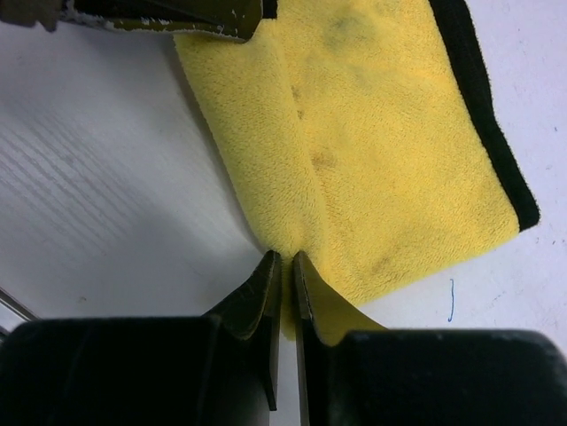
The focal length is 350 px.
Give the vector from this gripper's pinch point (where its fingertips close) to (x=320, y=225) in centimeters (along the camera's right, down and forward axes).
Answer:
(1.3, -1.5, -1.0)

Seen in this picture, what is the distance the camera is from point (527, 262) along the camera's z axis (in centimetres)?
20.0

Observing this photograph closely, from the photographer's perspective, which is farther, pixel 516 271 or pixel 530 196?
pixel 516 271

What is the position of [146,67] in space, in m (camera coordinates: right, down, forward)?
(-0.054, -0.057, 0.131)

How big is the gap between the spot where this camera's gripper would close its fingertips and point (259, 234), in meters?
0.020

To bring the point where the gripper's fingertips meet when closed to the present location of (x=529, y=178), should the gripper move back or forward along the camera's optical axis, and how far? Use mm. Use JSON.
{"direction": "forward", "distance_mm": 44}

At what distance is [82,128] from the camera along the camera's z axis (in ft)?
0.415

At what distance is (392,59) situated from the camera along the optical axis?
0.149 m

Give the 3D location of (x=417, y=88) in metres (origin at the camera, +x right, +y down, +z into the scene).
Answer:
(0.056, -0.057, 0.153)

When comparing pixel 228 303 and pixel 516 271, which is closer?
pixel 228 303

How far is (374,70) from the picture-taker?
14.8 cm

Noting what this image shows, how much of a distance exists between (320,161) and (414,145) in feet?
0.147

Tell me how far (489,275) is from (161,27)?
0.195m

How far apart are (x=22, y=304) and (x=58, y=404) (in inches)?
5.00

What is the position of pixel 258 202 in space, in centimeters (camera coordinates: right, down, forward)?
(-1.2, -0.6, 13.3)

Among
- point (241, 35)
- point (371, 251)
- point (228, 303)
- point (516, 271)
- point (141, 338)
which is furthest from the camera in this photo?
point (516, 271)

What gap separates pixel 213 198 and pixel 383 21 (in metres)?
0.103

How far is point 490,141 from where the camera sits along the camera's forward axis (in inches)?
6.34

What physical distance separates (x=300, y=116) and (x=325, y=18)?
42mm

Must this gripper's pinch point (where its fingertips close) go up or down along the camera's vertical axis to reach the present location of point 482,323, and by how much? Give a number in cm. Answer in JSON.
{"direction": "down", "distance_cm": 4.1}

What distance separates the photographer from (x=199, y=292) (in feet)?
0.479

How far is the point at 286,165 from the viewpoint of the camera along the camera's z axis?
13.3 centimetres

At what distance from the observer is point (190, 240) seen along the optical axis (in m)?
0.143

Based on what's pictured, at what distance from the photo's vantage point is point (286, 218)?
135mm

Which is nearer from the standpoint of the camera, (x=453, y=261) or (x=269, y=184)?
(x=269, y=184)

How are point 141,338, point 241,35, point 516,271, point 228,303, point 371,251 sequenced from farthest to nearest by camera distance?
point 516,271, point 371,251, point 241,35, point 228,303, point 141,338

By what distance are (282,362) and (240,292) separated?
0.079 metres
